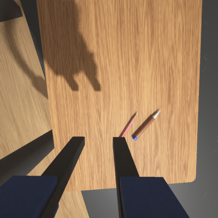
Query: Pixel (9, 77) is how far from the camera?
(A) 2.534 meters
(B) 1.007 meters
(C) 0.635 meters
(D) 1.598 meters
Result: (B)
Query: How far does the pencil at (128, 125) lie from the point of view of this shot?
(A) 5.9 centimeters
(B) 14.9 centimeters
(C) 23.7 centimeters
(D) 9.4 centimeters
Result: (C)
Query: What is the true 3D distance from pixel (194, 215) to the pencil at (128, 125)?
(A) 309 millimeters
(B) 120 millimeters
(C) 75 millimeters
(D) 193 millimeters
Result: (A)
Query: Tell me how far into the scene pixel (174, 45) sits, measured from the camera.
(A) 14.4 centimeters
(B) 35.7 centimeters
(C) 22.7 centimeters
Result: (C)
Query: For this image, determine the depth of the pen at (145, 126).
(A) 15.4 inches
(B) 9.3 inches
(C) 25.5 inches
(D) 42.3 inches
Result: (B)
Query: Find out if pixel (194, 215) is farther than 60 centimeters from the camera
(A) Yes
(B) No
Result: (B)
